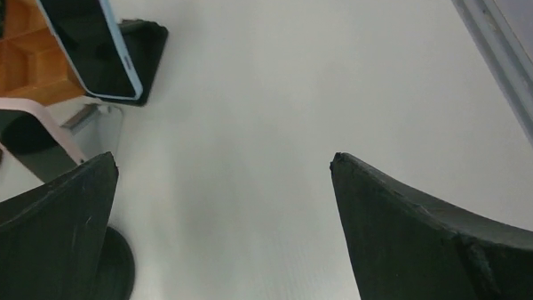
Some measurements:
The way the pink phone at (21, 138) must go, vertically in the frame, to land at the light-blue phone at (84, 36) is up.
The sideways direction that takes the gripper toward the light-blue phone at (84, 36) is left.
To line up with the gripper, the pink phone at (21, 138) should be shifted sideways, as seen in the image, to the right.
